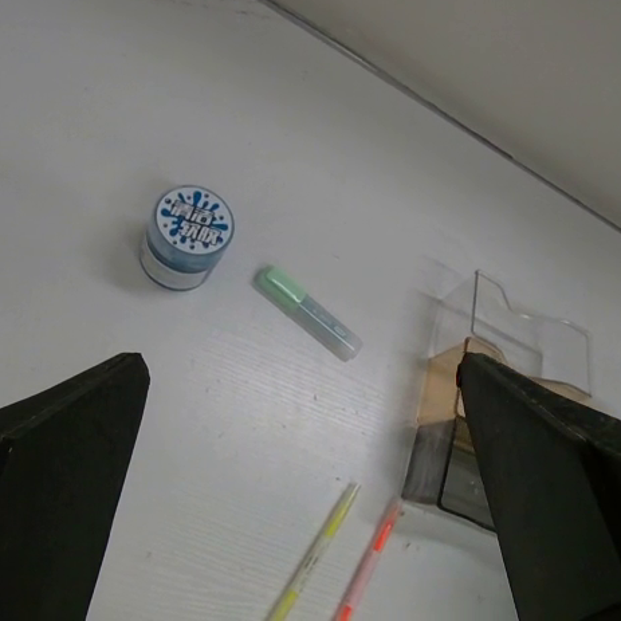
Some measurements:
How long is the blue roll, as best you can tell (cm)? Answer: About 9.0 centimetres
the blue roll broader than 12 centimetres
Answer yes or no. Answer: No
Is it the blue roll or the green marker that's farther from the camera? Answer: The green marker
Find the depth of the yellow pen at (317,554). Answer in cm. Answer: About 42.8 centimetres
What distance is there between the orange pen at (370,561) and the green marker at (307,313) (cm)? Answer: About 22.2 centimetres
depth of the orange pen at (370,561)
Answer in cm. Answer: About 44.3 centimetres
